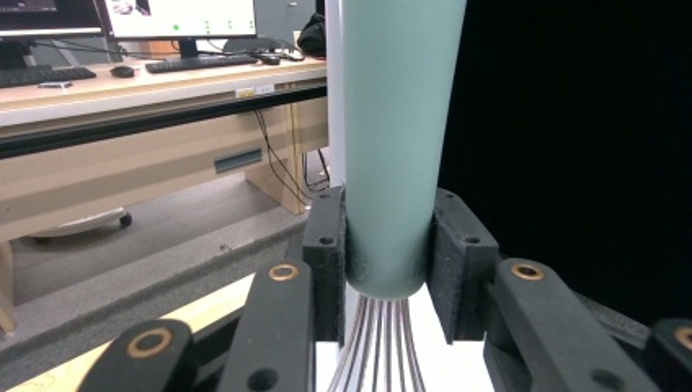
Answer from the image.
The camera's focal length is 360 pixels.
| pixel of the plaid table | Not in view |
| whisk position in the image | (392, 147) |
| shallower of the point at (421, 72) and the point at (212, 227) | The point at (421, 72) |
